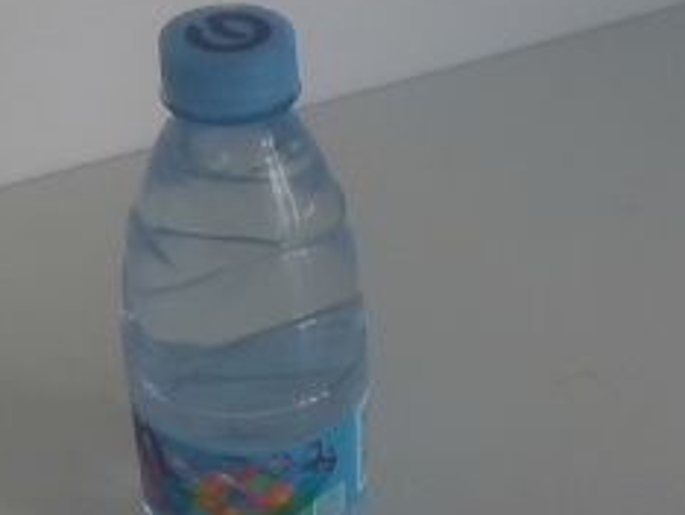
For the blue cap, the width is 3.0 centimeters.
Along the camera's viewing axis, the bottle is 34.6 centimeters out.
